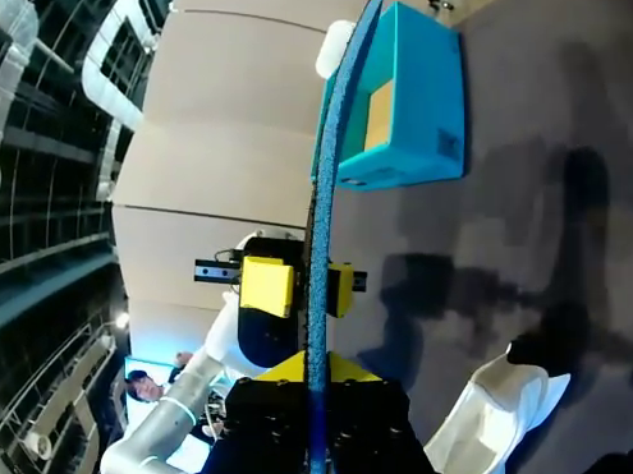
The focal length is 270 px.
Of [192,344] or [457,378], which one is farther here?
[192,344]

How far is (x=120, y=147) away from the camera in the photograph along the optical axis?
15.969 feet

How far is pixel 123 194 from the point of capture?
4.368 feet

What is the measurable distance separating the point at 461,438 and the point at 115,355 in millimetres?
7344

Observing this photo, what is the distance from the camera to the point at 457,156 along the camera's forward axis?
1.154 ft

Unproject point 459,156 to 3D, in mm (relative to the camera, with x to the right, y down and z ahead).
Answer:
(215, -125, 353)

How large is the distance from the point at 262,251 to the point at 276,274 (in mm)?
95

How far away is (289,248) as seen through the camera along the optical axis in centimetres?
21.3

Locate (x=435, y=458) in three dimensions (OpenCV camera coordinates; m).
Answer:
(0.131, 0.238, 0.197)

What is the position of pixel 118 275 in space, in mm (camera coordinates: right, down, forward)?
(-5008, 877, 5408)

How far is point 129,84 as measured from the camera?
4.33 metres

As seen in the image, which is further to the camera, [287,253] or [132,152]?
[132,152]

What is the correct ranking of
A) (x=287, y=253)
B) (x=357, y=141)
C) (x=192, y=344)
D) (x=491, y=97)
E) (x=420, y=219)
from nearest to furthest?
(x=287, y=253)
(x=491, y=97)
(x=420, y=219)
(x=357, y=141)
(x=192, y=344)

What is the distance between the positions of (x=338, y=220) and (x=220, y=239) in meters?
1.01

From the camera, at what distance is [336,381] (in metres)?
0.08

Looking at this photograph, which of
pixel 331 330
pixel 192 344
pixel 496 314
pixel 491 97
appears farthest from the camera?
pixel 192 344

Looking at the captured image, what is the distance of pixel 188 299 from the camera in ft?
5.80

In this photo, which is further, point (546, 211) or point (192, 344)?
point (192, 344)

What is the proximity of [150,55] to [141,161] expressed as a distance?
18.250 ft

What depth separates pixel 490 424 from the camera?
0.20 metres

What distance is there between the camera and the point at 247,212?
62.88 inches

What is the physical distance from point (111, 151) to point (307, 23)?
5301 mm

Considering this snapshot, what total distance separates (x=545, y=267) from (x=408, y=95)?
27.9 centimetres
